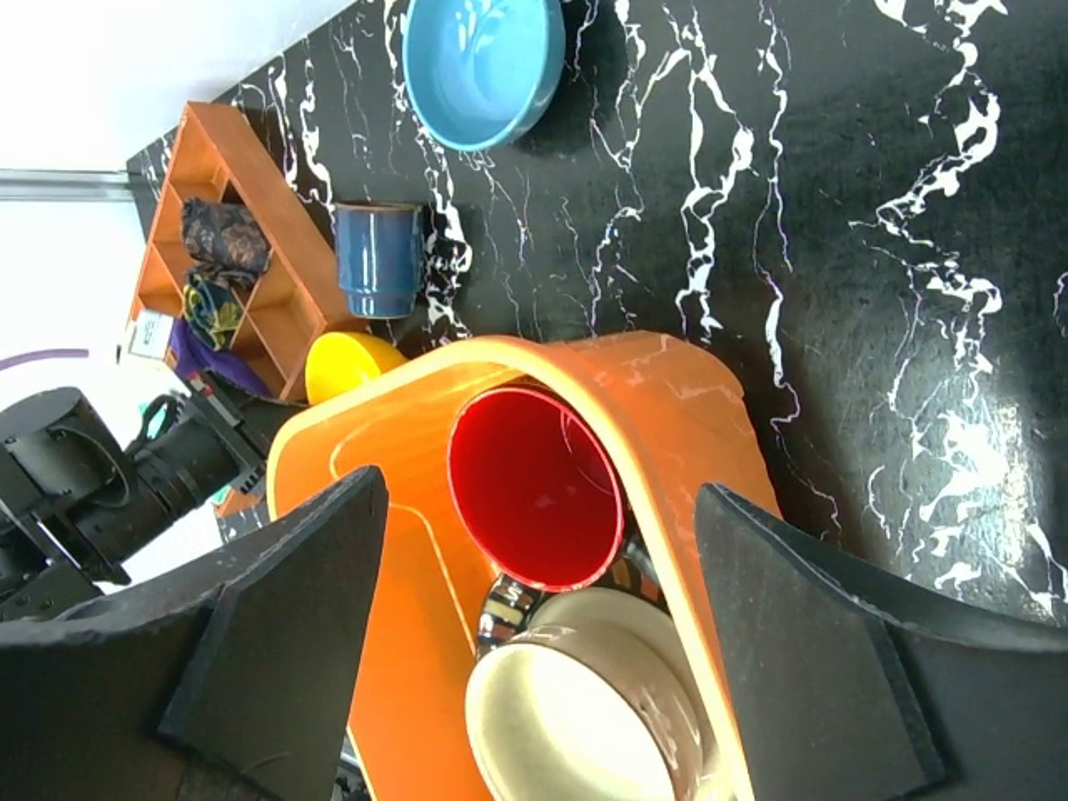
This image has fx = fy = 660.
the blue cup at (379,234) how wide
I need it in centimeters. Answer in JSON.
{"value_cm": 6.1}
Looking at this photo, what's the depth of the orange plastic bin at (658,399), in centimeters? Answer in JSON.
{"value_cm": 28.7}
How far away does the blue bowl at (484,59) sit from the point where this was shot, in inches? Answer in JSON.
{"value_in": 16.6}
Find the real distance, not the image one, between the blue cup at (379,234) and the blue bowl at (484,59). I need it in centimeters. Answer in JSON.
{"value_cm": 13.5}
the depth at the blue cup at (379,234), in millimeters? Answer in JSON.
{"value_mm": 459}
